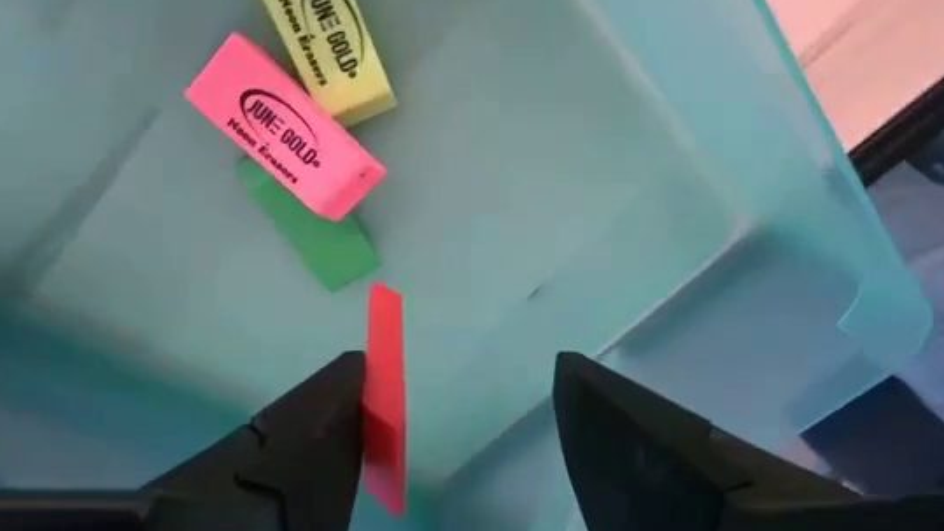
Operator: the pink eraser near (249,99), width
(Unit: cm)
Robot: 2.1 centimetres.
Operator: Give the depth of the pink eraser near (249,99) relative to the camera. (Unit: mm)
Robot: 136 millimetres.
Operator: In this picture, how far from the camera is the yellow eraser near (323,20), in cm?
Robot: 13.4 centimetres.
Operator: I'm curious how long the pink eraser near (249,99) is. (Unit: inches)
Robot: 1.9 inches.
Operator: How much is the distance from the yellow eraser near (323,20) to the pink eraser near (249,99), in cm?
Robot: 2.6 centimetres.
